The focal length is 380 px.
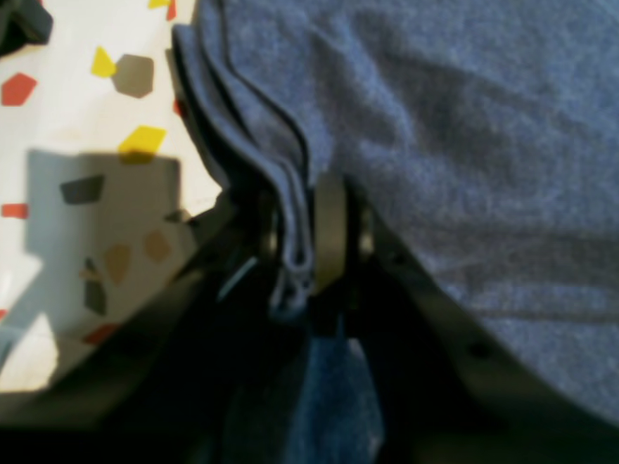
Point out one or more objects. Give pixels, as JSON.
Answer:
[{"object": "T-shirt", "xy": [522, 147]}]

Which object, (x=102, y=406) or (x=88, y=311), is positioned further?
(x=88, y=311)

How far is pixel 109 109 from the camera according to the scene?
4.62 inches

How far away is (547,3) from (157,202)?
0.500 ft

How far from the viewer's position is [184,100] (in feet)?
0.385

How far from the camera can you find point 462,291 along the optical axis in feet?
0.395

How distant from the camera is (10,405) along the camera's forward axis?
10.6 cm

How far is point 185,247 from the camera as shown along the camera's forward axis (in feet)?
0.383

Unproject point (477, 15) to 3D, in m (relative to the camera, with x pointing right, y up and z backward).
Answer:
(0.058, 0.075, -0.131)

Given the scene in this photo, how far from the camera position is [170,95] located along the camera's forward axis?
0.119 meters

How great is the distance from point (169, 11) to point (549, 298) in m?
0.156

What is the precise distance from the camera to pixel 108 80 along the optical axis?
0.388 feet

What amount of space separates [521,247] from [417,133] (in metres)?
0.050

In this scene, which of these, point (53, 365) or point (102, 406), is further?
point (53, 365)

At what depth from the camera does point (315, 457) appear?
103mm

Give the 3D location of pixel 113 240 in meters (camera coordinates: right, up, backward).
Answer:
(-0.058, -0.002, -0.114)

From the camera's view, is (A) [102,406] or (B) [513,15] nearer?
(A) [102,406]

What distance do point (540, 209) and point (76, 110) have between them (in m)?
0.147
